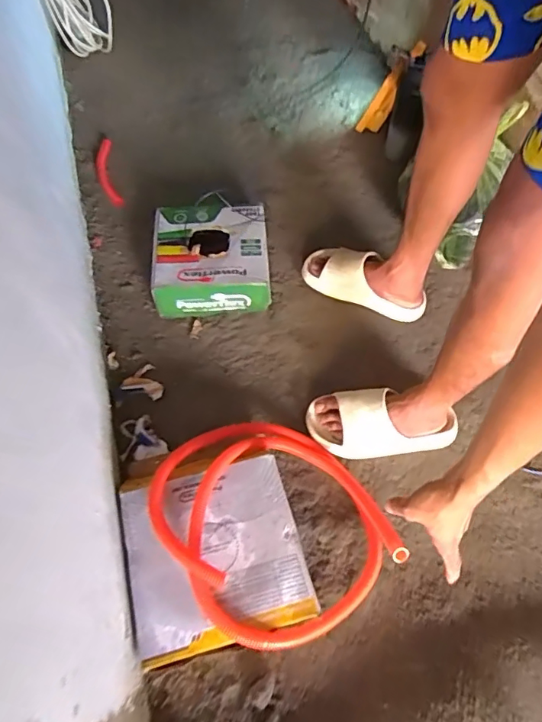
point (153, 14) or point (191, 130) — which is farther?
point (153, 14)

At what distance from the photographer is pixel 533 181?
18.40 inches

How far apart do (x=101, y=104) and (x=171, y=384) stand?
2.773 feet

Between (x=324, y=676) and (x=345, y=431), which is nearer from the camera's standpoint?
(x=324, y=676)

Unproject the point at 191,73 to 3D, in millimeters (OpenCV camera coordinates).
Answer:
(-223, -802, 1394)

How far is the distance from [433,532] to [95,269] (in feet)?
2.85

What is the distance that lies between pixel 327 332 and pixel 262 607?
535mm

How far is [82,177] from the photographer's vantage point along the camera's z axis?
1196 mm

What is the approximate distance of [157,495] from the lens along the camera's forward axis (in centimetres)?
75.8

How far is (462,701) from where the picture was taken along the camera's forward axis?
0.67 metres

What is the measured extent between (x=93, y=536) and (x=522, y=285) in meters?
0.60

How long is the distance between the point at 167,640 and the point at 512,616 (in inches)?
19.95

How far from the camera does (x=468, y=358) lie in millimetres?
645

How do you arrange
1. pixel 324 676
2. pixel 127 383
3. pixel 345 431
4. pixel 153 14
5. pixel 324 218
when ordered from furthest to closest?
pixel 153 14 > pixel 324 218 > pixel 127 383 > pixel 345 431 > pixel 324 676

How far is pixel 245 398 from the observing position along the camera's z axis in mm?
956

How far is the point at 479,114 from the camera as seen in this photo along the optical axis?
2.027 ft

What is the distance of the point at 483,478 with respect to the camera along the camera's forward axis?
45.2 cm

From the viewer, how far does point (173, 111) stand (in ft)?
4.36

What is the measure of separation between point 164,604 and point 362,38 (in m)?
1.47

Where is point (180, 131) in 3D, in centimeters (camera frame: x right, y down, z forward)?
(-23.5, -59.5, 129.6)

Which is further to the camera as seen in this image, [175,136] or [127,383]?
[175,136]

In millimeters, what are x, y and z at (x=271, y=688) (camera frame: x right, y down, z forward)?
(1, 466, 712)

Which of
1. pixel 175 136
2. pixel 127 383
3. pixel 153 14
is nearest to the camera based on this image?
pixel 127 383
